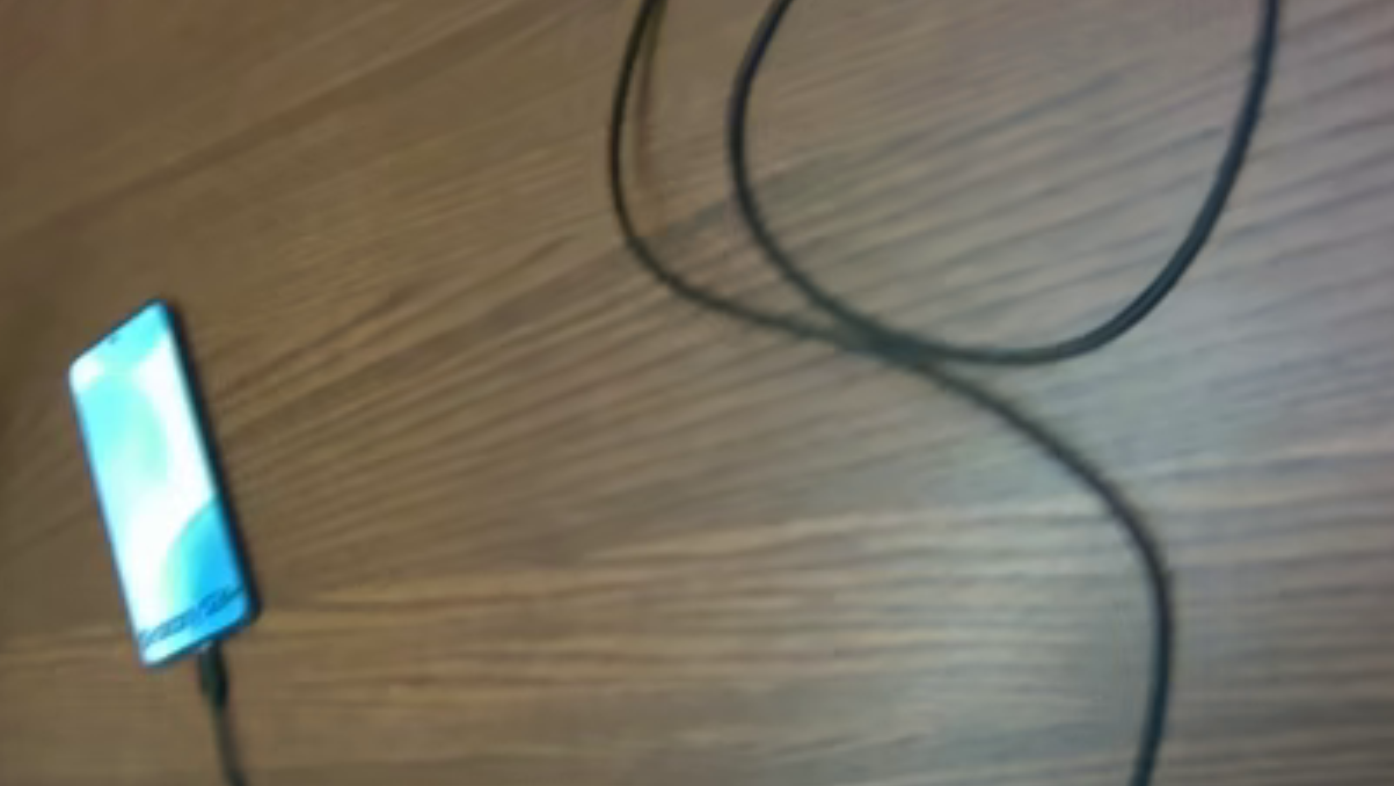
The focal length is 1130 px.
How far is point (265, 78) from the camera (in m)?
0.50
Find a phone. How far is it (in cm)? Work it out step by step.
Position in the image: (151, 460)
Edges: (118, 330), (202, 646)
Size in pixels = √((202 - 118)² + (646 - 330)²) = 327 px
Actual size ≈ 15.6 cm
Depth = focal length × actual size / size in pixels = 1130 × 15.6 / 327 = 53.9 cm
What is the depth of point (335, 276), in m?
0.48
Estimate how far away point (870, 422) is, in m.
0.37
